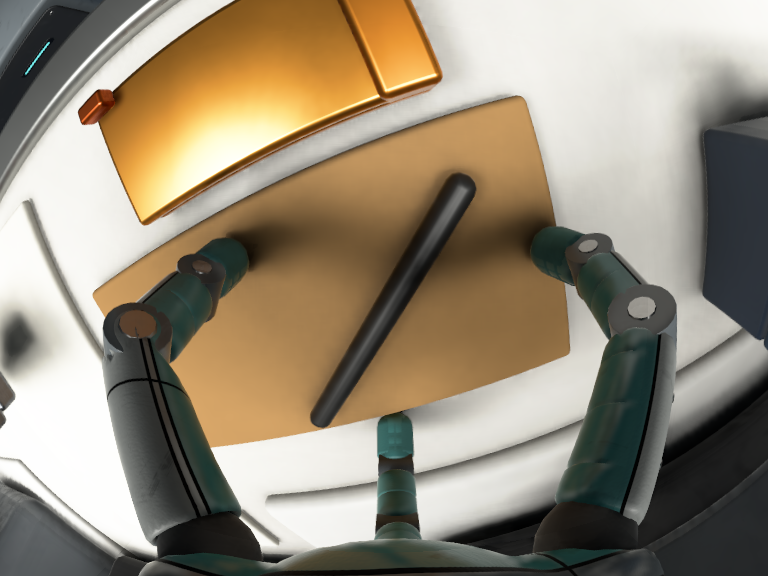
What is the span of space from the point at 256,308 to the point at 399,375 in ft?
0.226

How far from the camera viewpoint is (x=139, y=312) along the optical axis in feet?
0.211

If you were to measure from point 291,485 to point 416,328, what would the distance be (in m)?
0.166

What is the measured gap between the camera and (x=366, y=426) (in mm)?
177

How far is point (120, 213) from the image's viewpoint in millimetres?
122

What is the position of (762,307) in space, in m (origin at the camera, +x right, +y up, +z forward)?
(0.182, -0.009, 0.087)

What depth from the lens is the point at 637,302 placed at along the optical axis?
0.062 meters

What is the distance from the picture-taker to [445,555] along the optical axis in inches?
0.97

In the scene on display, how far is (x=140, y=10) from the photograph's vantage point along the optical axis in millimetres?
77

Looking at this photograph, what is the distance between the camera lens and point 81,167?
111mm

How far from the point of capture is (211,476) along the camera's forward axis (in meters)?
0.047

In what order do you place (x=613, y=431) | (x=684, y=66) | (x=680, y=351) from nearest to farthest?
(x=613, y=431) < (x=684, y=66) < (x=680, y=351)

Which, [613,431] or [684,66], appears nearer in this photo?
[613,431]

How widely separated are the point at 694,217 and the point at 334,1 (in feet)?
0.628

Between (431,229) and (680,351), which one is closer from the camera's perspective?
(431,229)

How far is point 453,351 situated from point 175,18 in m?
0.187

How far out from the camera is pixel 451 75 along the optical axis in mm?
103

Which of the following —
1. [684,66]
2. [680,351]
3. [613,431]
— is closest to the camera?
[613,431]

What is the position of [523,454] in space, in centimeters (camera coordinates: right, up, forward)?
(8.7, -10.4, 18.0)

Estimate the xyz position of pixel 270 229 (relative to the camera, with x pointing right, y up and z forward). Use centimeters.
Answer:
(-4.2, 2.2, 11.8)

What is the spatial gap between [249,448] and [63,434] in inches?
9.06

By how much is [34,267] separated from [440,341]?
23.8 cm
